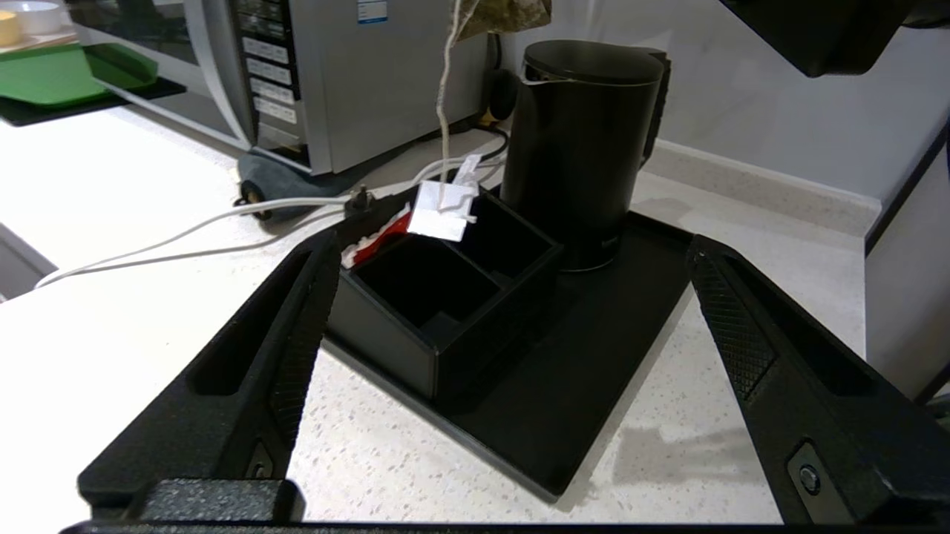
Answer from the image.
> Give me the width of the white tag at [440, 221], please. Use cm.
4.3 centimetres
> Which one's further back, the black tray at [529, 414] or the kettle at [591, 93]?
the kettle
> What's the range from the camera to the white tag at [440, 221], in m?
0.360 metres
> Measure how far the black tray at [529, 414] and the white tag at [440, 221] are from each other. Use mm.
152 millimetres
